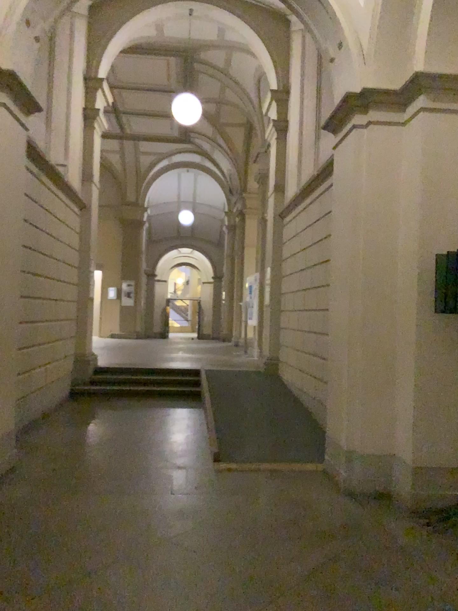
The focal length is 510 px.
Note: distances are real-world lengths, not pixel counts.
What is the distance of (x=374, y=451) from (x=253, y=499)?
3.25 feet

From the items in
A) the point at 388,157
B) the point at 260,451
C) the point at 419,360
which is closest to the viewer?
the point at 419,360

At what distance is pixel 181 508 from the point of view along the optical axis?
345 cm

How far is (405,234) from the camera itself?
12.0 feet

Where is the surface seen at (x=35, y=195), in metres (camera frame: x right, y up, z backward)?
(-1.79, 0.96, -4.75)

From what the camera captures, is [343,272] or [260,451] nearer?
[343,272]

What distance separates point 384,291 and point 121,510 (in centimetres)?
241

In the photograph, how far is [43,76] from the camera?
15.0 ft

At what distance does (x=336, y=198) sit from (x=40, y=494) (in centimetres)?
321

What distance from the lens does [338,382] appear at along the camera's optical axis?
4078mm

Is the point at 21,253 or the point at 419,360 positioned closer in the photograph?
the point at 419,360

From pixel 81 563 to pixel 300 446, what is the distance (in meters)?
2.71

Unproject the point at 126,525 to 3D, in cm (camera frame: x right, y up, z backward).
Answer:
(-63, -140, -315)

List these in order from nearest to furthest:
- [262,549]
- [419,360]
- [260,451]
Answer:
1. [262,549]
2. [419,360]
3. [260,451]

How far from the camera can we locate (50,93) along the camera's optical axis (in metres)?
4.81

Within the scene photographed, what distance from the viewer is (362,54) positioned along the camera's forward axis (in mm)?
4008

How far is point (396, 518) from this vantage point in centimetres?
342

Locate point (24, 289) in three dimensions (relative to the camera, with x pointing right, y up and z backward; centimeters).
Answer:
(-180, 9, -450)

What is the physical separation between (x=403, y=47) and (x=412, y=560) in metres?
3.54

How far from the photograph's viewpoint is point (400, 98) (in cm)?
377

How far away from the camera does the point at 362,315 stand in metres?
3.95

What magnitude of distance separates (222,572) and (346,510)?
3.97 ft

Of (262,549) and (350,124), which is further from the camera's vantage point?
(350,124)
